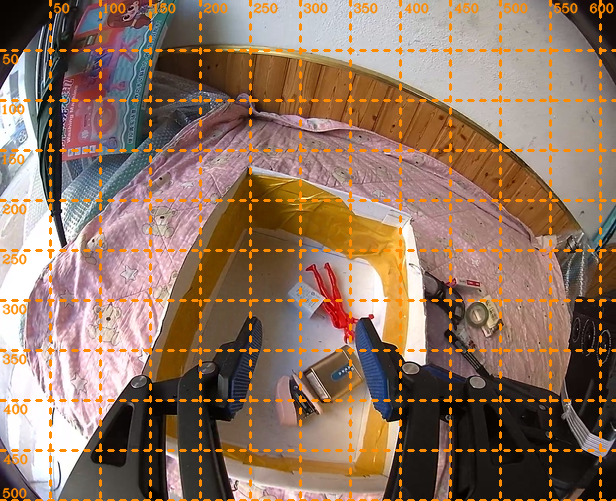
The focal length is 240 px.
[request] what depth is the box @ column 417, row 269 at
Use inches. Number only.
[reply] 9.1
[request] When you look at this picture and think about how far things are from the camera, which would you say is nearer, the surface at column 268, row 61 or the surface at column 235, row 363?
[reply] surface at column 235, row 363
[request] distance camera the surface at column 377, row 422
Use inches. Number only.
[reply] 8.1
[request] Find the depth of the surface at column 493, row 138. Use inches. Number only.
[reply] 18.3
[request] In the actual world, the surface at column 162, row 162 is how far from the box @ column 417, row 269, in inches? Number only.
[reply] 20.6
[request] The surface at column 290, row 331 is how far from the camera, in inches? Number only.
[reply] 11.5
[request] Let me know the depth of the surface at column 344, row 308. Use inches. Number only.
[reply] 12.8
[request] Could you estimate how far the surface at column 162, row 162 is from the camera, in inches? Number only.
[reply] 16.4
